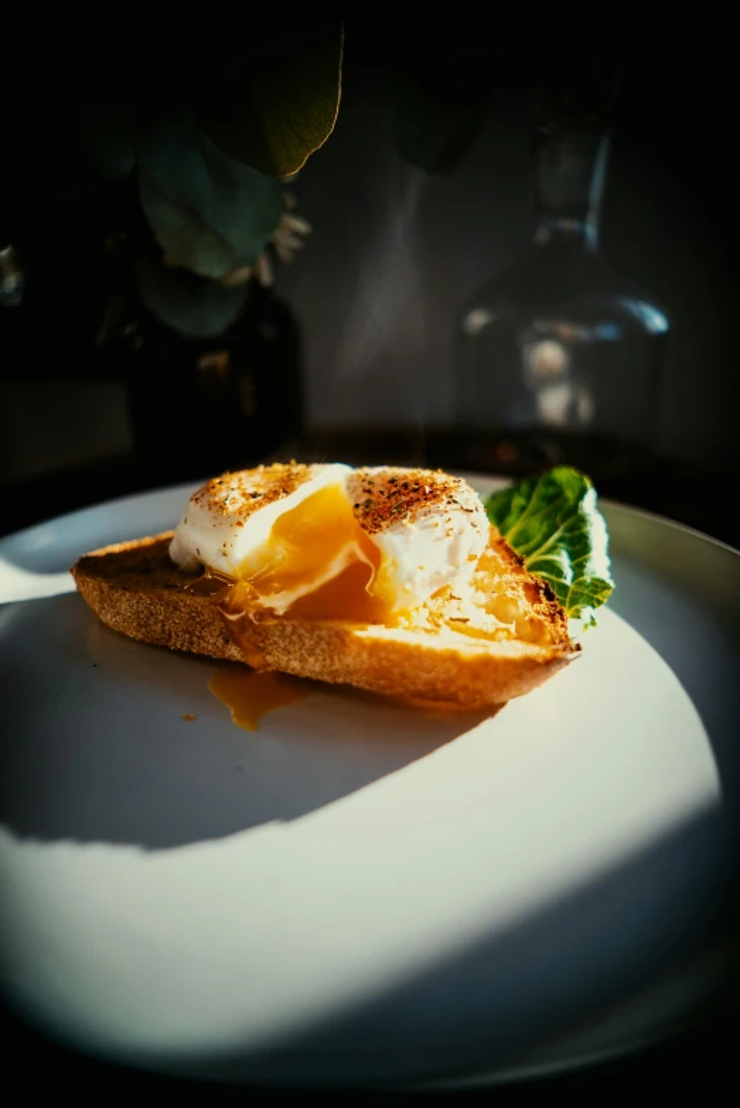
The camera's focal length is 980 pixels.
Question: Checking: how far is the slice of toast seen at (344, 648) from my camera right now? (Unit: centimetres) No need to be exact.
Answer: Its depth is about 25 cm.

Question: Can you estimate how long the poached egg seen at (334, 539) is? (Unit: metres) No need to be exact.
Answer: around 0.09 m

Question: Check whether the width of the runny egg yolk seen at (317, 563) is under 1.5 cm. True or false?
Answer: False

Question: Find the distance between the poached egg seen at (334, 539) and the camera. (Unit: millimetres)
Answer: Depth: 270 mm.

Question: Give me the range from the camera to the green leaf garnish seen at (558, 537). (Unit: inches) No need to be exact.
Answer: Roughly 12 in from the viewpoint.

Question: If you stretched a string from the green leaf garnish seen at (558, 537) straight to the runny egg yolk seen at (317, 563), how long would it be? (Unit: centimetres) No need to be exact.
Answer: Close to 8 cm.

